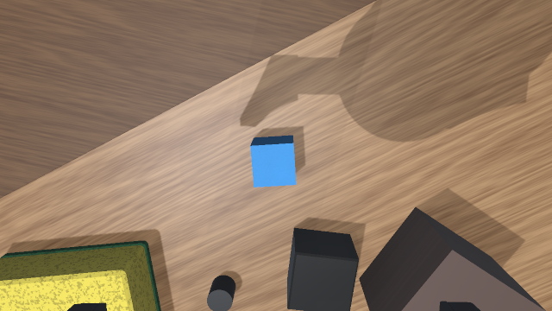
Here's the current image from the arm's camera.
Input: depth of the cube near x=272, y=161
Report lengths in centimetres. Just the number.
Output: 22.5
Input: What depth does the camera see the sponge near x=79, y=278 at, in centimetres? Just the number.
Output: 22.6
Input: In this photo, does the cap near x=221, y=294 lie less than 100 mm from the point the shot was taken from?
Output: No.
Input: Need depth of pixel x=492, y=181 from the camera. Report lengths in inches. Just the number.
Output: 9.8
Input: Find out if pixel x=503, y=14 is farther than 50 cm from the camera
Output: No.
